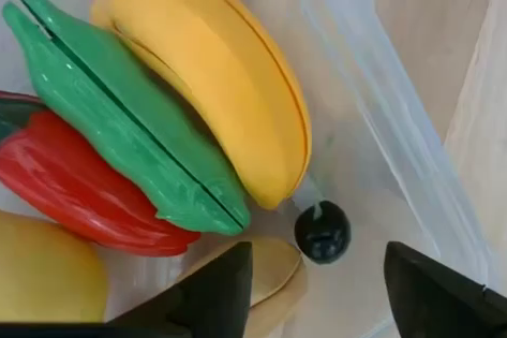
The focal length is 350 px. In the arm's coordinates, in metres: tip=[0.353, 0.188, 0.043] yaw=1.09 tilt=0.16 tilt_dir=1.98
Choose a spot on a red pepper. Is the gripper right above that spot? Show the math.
Red pepper: at (30, 150)
Going straight down, the gripper lands at: (309, 232)
Gap right in the picture ≈ -0.088 m
Gap up in the picture ≈ 0.034 m
Picture right, in the arm's axes = (cos(yaw), sin(yaw)) = (cos(1.09), sin(1.09)) = (0.462, 0.887)
Picture up, in the arm's axes = (-sin(yaw), cos(yaw)) = (-0.887, 0.462)
Move = gap right × picture right + gap up × picture up = -0.088 × (0.462, 0.887) + 0.034 × (-0.887, 0.462) = (-0.071, -0.062) m
Target = tip + move = (0.353, 0.188) + (-0.071, -0.062) = (0.282, 0.126) m
Length of the move = √((-0.071)² + (-0.062)²) = 0.094 m
Lined up (within 0.02 m)? 0.094 ≥ 0.02, so no
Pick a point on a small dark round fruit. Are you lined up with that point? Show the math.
Small dark round fruit: at (323, 232)
Going straight down, the gripper lands at: (309, 232)
Gap right in the picture ≈ 0.005 m
Gap up in the picture ≈ 0.001 m
Picture right, in the arm's axes = (cos(yaw), sin(yaw)) = (cos(1.09), sin(1.09)) = (0.462, 0.887)
Picture up, in the arm's axes = (-sin(yaw), cos(yaw)) = (-0.887, 0.462)
Move = gap right × picture right + gap up × picture up = 0.005 × (0.462, 0.887) + 0.001 × (-0.887, 0.462) = (0.001, 0.005) m
Target = tip + move = (0.353, 0.188) + (0.001, 0.005) = (0.354, 0.193) m
Length of the move = √(0.001² + 0.005²) = 0.005 m
Lined up (within 0.02 m)? 0.005 < 0.02, so yes
